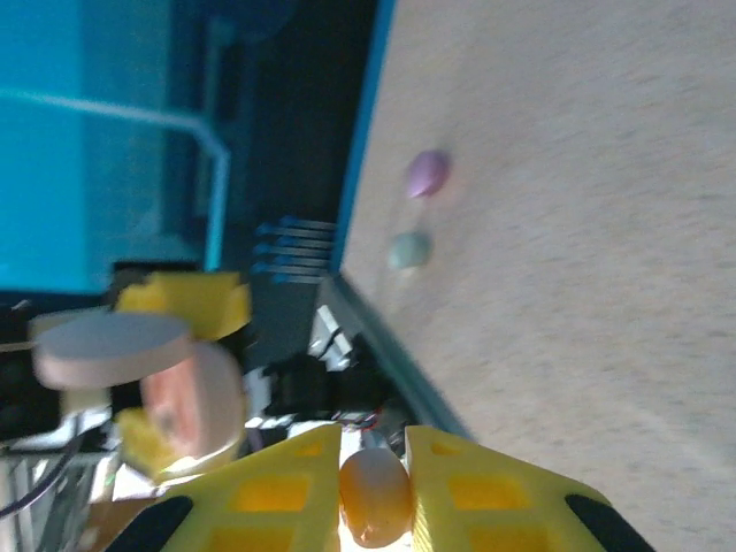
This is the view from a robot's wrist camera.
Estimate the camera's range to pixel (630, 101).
29.3 cm

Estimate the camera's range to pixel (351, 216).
75.1 cm

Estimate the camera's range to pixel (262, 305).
85.2 cm

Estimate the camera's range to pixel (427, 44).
54.7 cm

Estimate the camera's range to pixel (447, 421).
46.3 cm

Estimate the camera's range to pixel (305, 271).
85.6 cm

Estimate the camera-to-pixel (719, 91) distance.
24.5 cm

